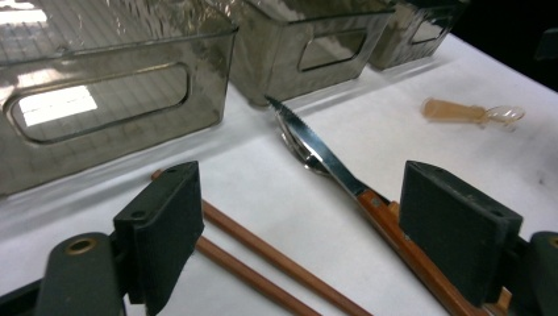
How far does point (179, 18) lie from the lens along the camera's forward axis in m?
0.220

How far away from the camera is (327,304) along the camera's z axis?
153 millimetres

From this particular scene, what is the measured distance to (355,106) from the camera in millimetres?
287

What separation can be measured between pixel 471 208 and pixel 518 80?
52.9 cm

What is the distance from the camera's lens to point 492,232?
0.065m

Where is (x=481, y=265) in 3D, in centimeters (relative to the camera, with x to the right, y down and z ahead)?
(4.9, 2.6, 6.9)

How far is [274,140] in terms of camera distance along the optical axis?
0.745ft

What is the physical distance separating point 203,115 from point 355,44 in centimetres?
16.7

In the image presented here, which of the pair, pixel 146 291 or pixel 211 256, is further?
pixel 211 256

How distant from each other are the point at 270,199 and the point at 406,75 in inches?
10.71

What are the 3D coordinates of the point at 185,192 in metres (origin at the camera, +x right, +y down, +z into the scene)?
(-0.026, 0.010, 0.080)

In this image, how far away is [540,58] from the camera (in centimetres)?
25.6

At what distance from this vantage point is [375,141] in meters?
0.256

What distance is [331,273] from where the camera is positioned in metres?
0.166

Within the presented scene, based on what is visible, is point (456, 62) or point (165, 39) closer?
point (165, 39)

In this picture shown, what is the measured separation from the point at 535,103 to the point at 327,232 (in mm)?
424

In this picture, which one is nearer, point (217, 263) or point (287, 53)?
point (217, 263)
